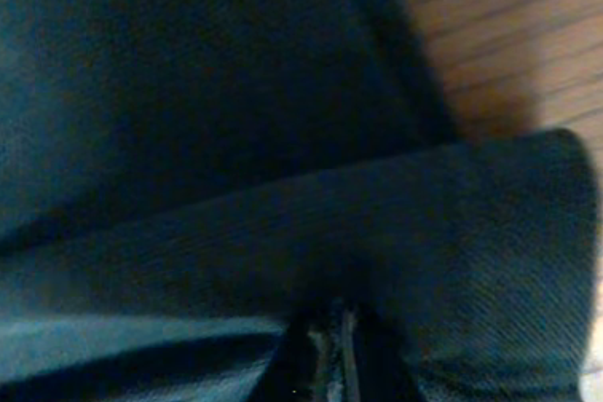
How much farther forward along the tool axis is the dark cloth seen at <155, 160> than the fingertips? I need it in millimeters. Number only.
6

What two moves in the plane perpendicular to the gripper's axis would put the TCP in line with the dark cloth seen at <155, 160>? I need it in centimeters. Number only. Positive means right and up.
(-3.0, 3.3)

